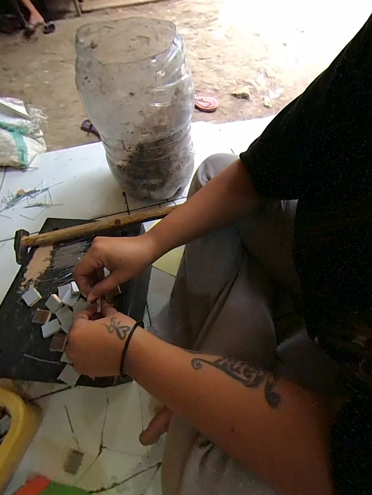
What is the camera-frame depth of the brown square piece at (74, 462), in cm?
33.0
